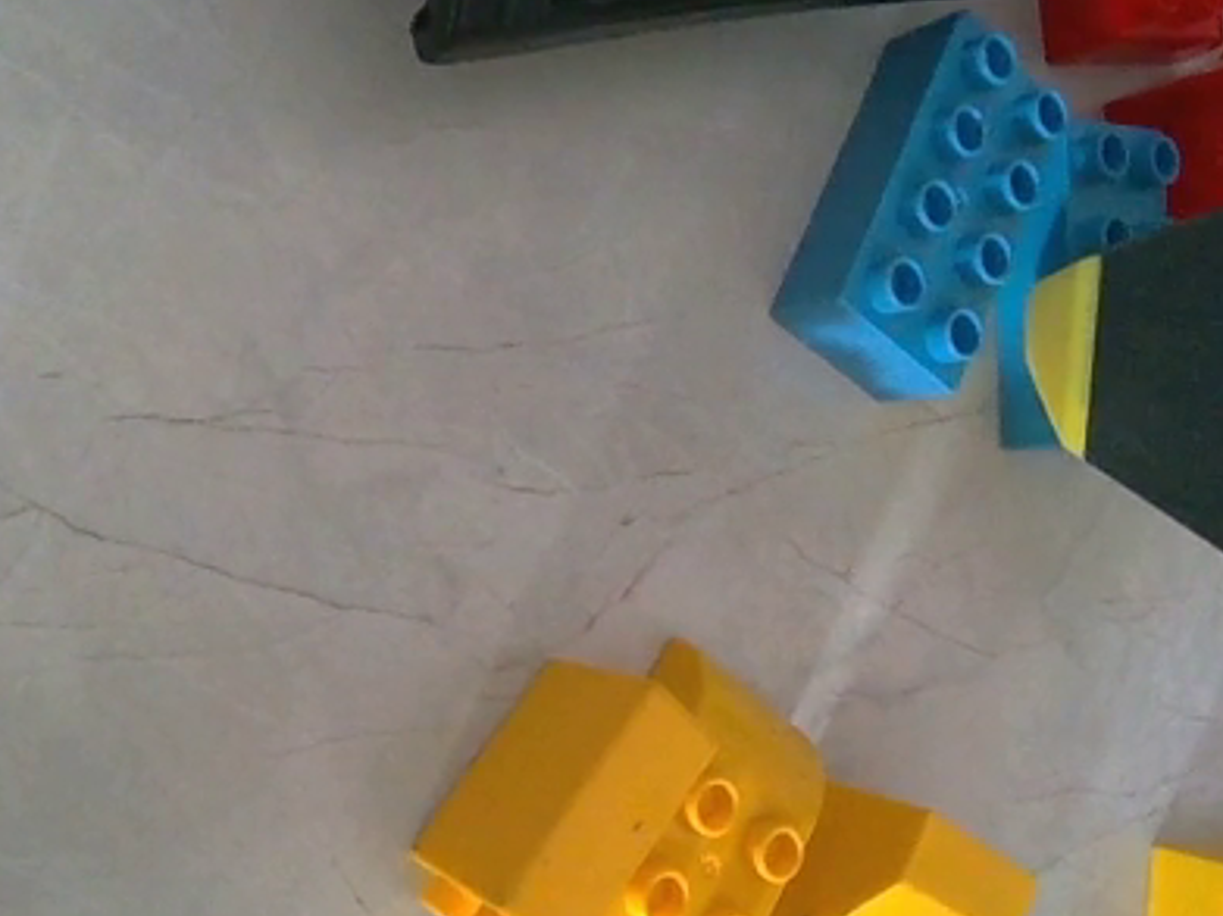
> Which side of the blue lego @ (939, 204), right or left in the camera view, faces away from the yellow brick @ (1218, 892)?
left
> Suppose wrapping paper unrolled sideways across the frame reached the yellow brick @ (1218, 892) first and the blue lego @ (939, 204) second. Which edge, left or right, did it start at?
right
